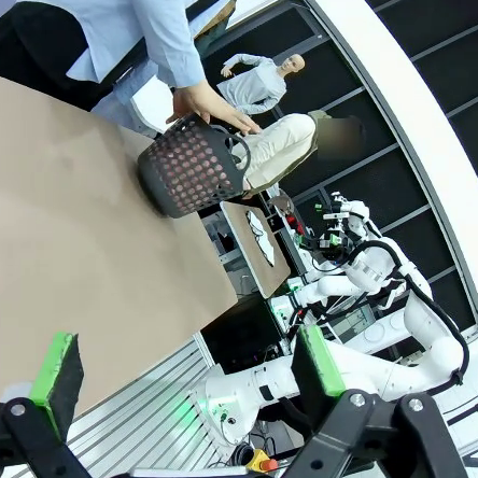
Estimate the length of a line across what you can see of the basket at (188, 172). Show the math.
Real span: about 22.3 cm
Edges: (177, 122), (210, 205)
Span in the image = sqrt((210 - 177)^2 + (205 - 122)^2) = 89 px
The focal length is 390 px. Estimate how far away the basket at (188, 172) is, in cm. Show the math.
Depth = focal length * real span / span in the image = 390 * 22.3 / 89 = 97.7 cm
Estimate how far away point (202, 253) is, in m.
1.147
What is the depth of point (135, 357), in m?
0.630
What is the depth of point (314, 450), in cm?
8.2
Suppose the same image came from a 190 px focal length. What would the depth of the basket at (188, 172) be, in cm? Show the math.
Depth = focal length * real span / span in the image = 190 * 22.3 / 89 = 47.6 cm
